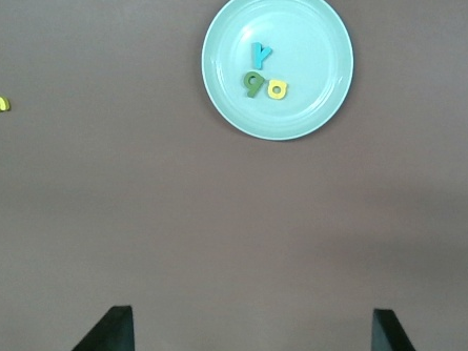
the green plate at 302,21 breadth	20.0 cm.
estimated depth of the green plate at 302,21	53.7 cm.
